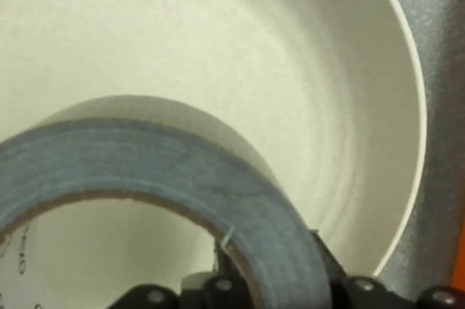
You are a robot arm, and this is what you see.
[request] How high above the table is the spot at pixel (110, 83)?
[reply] It's 0.0 centimeters up.
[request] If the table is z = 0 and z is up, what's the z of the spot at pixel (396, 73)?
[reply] Its height is 2.5 centimeters.
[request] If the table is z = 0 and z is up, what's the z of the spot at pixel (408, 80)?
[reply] It's 3.0 centimeters up.
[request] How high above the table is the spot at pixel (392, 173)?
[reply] Its height is 2.7 centimeters.
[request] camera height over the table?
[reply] The camera is at 21.5 centimeters.
